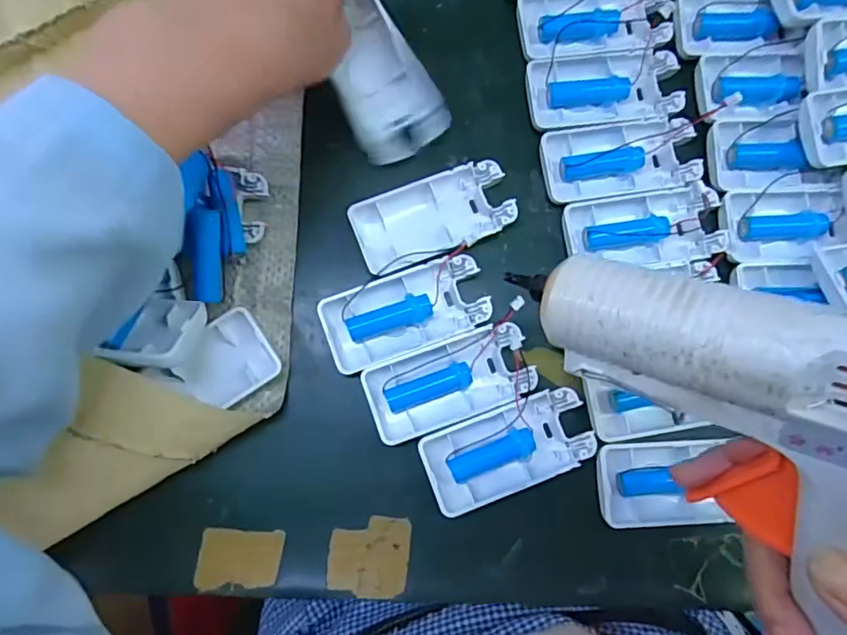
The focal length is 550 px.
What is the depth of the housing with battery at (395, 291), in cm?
32.2
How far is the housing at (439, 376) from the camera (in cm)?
31.7
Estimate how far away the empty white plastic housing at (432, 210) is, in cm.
33.0
